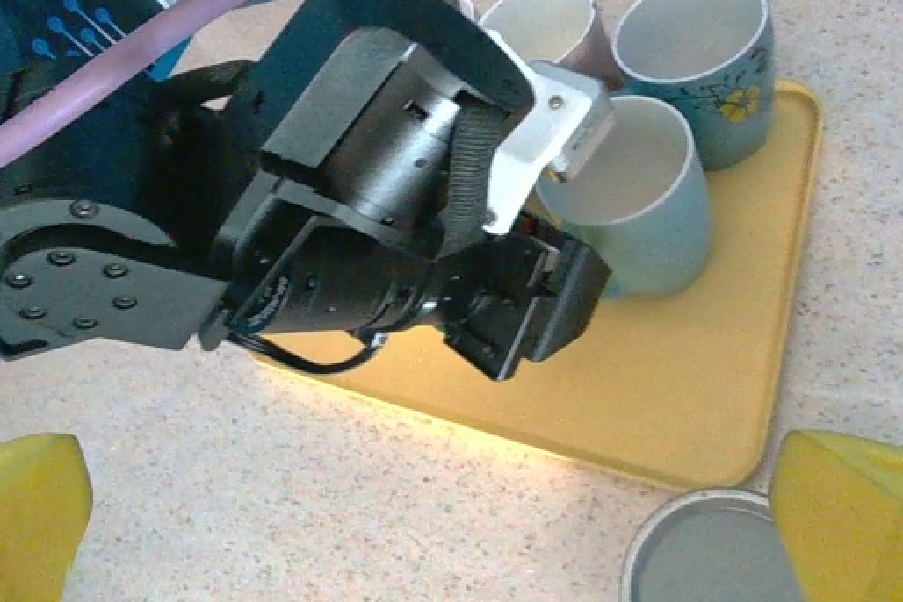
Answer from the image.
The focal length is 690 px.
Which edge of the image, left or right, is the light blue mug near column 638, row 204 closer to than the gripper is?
Right.
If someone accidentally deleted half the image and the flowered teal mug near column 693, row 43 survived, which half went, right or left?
Left.
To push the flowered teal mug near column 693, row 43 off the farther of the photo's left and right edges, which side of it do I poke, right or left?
Right.
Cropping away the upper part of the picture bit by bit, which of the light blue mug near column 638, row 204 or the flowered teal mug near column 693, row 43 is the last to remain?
The light blue mug.
